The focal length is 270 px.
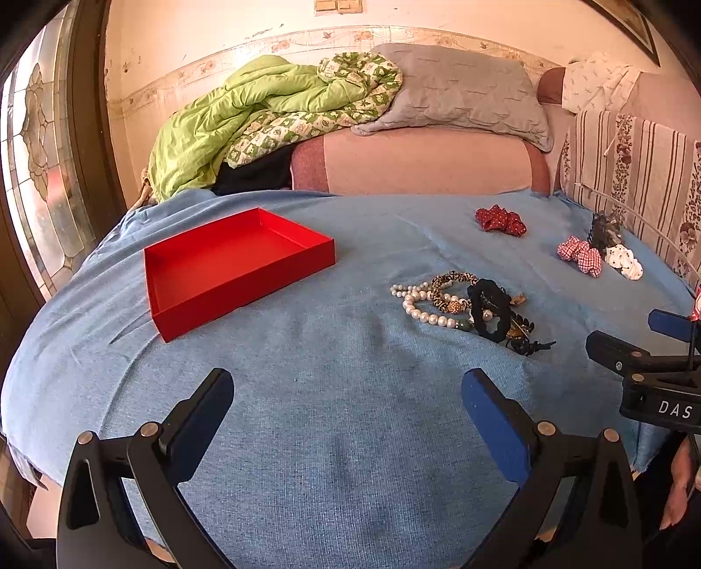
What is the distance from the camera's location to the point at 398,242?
0.400 meters

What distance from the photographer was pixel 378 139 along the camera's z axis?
24.96 inches

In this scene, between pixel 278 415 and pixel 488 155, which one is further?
pixel 488 155

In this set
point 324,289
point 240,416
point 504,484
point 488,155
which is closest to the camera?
point 504,484

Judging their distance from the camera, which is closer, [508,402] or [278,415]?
[508,402]

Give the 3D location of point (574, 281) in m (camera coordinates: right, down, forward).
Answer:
(0.326, -0.016, 0.286)

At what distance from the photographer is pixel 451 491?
0.389ft

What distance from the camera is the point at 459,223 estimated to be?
1.510 feet

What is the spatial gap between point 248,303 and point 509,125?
85.8 centimetres

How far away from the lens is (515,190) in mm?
659

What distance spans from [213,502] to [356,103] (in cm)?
80.9

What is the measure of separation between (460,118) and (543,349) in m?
0.697

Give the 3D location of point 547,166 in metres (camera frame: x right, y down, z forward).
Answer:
(0.661, -0.417, 0.638)

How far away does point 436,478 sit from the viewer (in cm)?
12.8

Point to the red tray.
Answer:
(228, 267)

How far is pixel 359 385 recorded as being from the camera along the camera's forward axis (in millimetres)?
192

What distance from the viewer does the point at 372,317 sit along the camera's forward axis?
26.0 cm

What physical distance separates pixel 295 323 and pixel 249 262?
0.158 m
